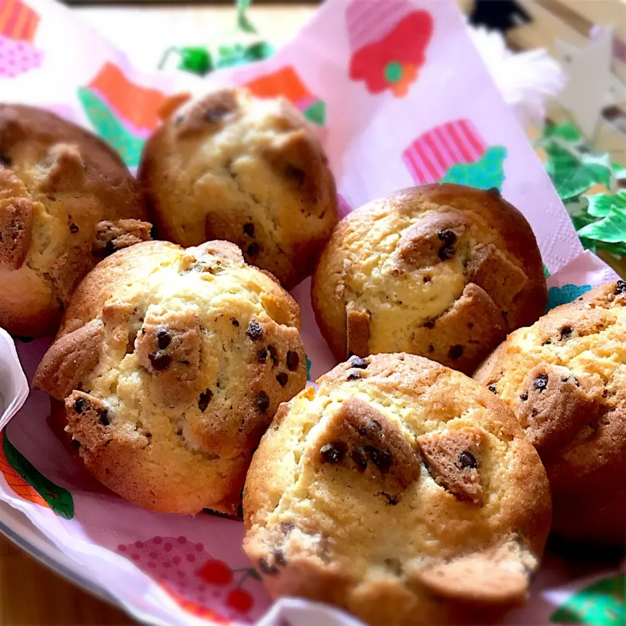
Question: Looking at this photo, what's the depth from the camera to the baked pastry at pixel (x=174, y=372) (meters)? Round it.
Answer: 0.27 m

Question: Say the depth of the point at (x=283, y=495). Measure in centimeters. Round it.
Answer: 26 cm

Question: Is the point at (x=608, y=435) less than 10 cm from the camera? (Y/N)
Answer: N

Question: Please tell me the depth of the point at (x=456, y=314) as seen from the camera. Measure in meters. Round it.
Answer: 0.29 m

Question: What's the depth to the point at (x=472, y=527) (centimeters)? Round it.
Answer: 25 cm

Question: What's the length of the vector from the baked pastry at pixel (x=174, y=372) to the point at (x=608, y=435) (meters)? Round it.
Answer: 0.11 m

